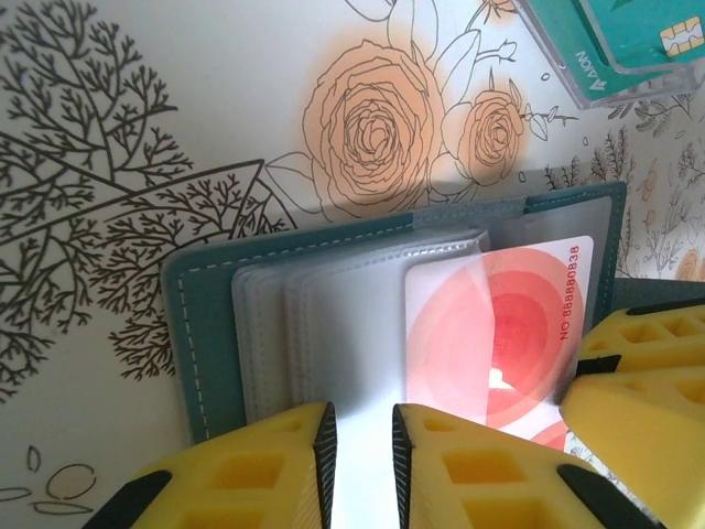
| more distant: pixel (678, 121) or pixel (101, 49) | Pixel (678, 121) |
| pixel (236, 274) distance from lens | 0.080 m |
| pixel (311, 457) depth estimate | 0.066 m |
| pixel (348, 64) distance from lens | 0.088 m |
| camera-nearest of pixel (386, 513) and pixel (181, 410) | Pixel (181, 410) |
